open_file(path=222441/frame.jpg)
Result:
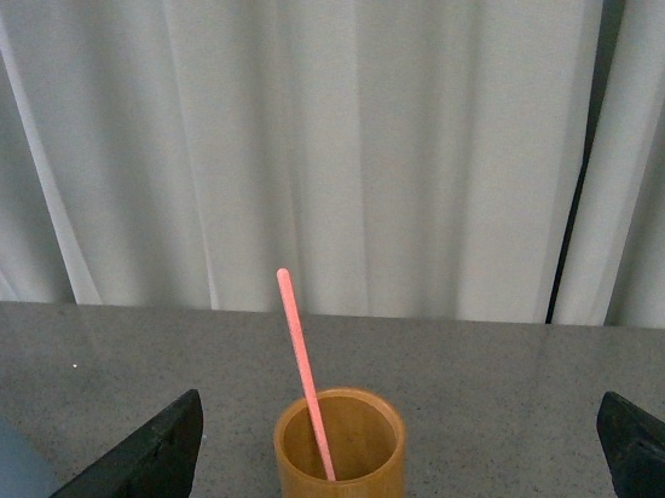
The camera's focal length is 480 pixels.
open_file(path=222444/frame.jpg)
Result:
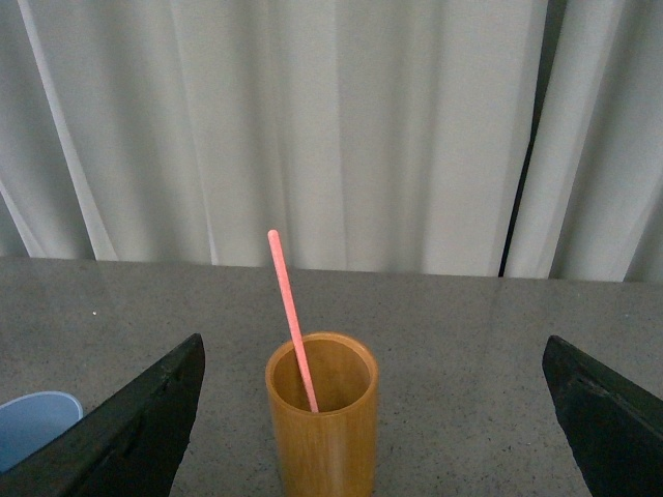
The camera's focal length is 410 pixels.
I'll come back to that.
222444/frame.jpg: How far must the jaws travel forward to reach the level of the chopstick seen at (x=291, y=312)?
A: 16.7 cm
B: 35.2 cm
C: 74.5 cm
A: 16.7 cm
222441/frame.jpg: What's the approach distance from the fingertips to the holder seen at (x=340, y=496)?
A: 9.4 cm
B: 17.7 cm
A: 9.4 cm
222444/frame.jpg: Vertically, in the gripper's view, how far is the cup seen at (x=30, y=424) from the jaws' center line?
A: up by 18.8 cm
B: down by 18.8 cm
B: down by 18.8 cm
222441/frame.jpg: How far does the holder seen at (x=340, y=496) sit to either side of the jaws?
left by 1.4 cm
